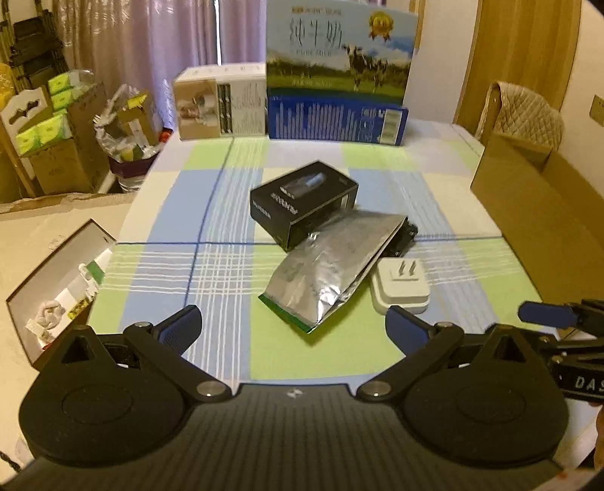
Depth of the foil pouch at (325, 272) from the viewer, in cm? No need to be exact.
Roughly 27 centimeters.
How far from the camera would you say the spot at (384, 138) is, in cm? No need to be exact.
I'd estimate 54 centimeters.
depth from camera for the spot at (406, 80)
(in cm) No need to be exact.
It's 45 centimeters away.
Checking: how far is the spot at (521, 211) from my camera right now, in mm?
Somewhere near 330 millimeters.
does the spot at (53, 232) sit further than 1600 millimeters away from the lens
No
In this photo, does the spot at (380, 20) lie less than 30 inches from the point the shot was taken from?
Yes
